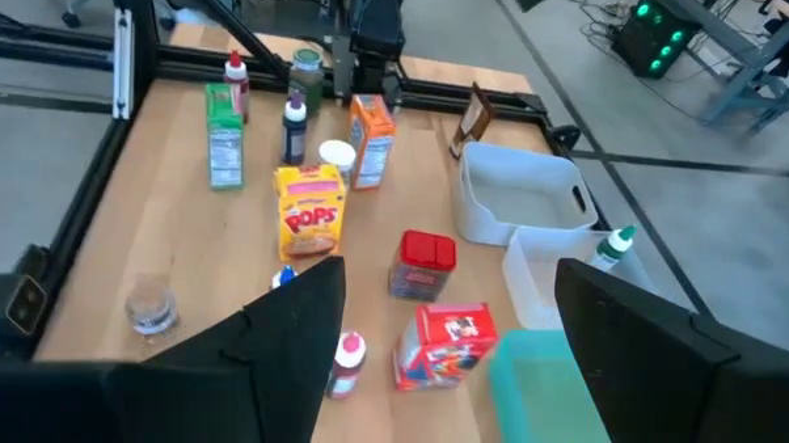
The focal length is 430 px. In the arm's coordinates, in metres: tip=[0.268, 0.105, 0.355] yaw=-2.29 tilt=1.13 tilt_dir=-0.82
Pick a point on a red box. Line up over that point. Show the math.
Red box: pixel (450, 336)
Going straight down, the gripper lands: below the picture
Gap right in the picture ≈ 0.079 m
Gap up in the picture ≈ 0.113 m
Picture right, in the arm's axes = (cos(yaw), sin(yaw)) = (cos(-2.29), sin(-2.29)) = (-0.659, -0.752)
Picture up, in the arm's axes = (-sin(yaw), cos(yaw)) = (0.752, -0.659)
Move = gap right × picture right + gap up × picture up = 0.079 × (-0.659, -0.752) + 0.113 × (0.752, -0.659) = (0.033, -0.134) m
Goal = tip + move = (0.268, 0.105) + (0.033, -0.134) = (0.301, -0.029) m
Distance to move = √(0.033² + (-0.134)²) = 0.138 m
Lined up before the move (within 0.02 m)? 0.138 ≥ 0.02, so no
